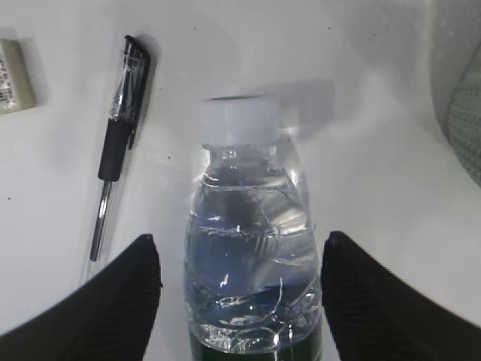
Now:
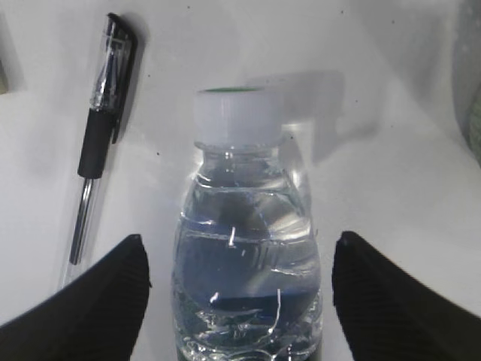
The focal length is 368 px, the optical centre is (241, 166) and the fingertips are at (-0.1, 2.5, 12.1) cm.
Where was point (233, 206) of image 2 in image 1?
[238, 203]
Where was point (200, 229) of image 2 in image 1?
[208, 225]
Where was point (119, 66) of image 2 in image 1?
[135, 81]
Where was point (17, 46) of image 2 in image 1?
[44, 65]
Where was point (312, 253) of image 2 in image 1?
[310, 246]
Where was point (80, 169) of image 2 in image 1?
[100, 172]
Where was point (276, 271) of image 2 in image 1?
[278, 262]
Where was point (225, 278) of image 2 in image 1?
[232, 269]
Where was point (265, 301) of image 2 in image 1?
[268, 288]
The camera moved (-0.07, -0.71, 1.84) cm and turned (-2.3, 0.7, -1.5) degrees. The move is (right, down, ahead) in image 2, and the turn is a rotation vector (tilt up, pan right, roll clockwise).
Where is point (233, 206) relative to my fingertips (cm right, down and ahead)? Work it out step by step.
Match in image 1: (238, 203)
Lens distortion: small
With the camera's turn undone = (238, 203) rotated by (2.3, -0.7, 1.5) degrees = (233, 188)
Disparity in y = 188 − 206 = -18 px
Pixels from centre = 188 − 166 = 22 px
Depth = (focal length × move down − pixels from centre × move ahead) ÷ disparity = (368 × (-0.71) − 22 × 1.84) ÷ (-18) = (-261.28 − 40.48) ÷ (-18) = -301.76 ÷ (-18) = 16.8 cm
Right of the camera = (x − centre x) × depth ÷ focal length = (233 − 241) × 16.8 ÷ 368 = -0.4 cm
Down from the camera = (y − centre y) × depth ÷ focal length = (206 − 166) × 16.8 ÷ 368 = 1.8 cm
From the fingertips = (right, down, depth) − fingertips = (-0.4, 1.8, 16.8) − (-0.1, 2.5, 12.1) = (-0.3, -0.7, 4.7) cm
If I closed now, would that point be between the fingertips? no
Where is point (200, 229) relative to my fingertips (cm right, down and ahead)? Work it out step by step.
Match in image 1: (208, 225)
Lens distortion: small
With the camera's turn undone = (208, 225) rotated by (2.3, -0.7, 1.5) degrees = (202, 209)
Disparity in y = 209 − 229 = -20 px
Pixels from centre = 209 − 166 = 43 px
Depth = (focal length × move down − pixels from centre × move ahead) ÷ disparity = (368 × (-0.71) − 43 × 1.84) ÷ (-20) = (-261.28 − 79.12) ÷ (-20) = -340.4 ÷ (-20) = 17.0 cm
Right of the camera = (x − centre x) × depth ÷ focal length = (200 − 241) × 17.0 ÷ 368 = -1.9 cm
Down from the camera = (y − centre y) × depth ÷ focal length = (229 − 166) × 17.0 ÷ 368 = 2.9 cm
From the fingertips = (right, down, depth) − fingertips = (-1.9, 2.9, 17.0) − (-0.1, 2.5, 12.1) = (-1.8, 0.4, 4.9) cm
If I closed now, would that point be between the fingertips? no
